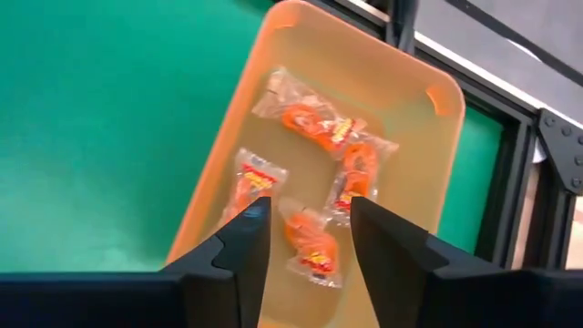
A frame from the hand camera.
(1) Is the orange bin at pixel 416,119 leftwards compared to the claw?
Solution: no
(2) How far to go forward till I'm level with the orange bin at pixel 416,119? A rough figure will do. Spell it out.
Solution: eleven centimetres
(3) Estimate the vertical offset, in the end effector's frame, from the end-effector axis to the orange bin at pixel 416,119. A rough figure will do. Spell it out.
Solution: up one centimetre
